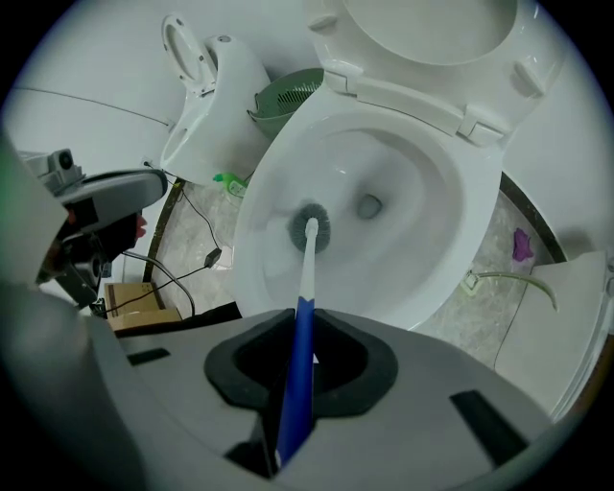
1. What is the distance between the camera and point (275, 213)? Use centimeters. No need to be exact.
Roughly 27 cm
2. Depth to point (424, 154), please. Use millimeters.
Roughly 189 mm
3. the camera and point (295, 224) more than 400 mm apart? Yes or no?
No
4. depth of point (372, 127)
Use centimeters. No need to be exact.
Roughly 21 cm
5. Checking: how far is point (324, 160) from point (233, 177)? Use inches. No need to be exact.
Roughly 19 in
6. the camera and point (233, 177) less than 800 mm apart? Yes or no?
Yes
